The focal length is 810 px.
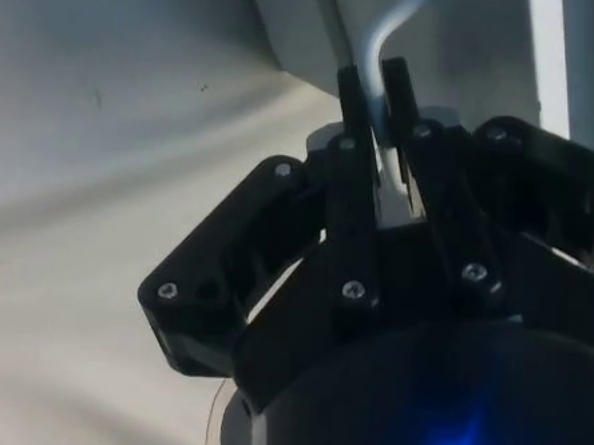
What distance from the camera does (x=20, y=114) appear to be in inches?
19.20

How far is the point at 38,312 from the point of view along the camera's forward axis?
0.56 m

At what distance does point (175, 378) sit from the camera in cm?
66.8

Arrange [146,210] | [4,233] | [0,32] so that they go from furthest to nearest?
[146,210] > [4,233] > [0,32]

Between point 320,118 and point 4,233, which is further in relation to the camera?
point 320,118

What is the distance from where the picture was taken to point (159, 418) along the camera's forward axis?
0.68 meters

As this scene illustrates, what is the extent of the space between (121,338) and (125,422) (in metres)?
0.08

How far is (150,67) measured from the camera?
527 millimetres

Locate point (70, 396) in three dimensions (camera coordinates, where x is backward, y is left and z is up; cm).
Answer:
(-60.9, 17.0, -13.0)

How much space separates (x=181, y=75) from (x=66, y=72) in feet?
0.27

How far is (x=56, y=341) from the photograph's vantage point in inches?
22.82

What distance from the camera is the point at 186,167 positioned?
58.1 cm

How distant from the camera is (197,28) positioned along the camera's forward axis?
0.54 meters

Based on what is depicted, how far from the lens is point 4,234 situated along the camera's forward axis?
0.52 metres

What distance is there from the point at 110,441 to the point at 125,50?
323 mm

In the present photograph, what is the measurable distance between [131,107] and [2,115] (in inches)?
3.34

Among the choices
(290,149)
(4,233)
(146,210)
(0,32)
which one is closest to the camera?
(0,32)

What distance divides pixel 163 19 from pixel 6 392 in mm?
282

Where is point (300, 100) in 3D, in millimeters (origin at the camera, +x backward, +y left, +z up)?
(-619, -3, 93)

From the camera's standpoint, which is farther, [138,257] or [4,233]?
[138,257]

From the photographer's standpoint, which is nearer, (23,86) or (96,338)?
(23,86)

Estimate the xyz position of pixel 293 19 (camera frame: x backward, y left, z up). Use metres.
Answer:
(-0.507, 0.002, 0.127)

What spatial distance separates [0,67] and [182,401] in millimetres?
333
